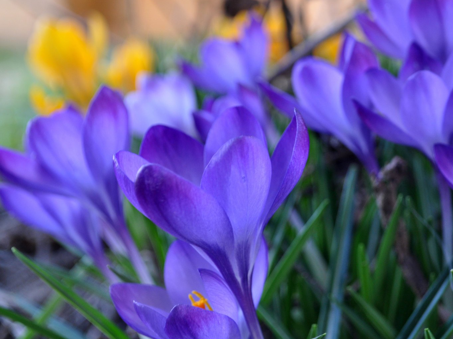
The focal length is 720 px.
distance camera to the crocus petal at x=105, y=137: 264mm.
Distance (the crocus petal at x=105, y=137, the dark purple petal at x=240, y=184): 85mm.
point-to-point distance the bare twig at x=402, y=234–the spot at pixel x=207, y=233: 91mm.
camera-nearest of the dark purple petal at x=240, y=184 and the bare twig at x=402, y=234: The dark purple petal.
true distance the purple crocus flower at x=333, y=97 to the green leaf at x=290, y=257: 66mm.
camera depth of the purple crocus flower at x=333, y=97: 284mm.
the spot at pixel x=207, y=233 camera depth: 202mm.
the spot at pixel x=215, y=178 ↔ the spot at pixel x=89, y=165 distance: 85mm.
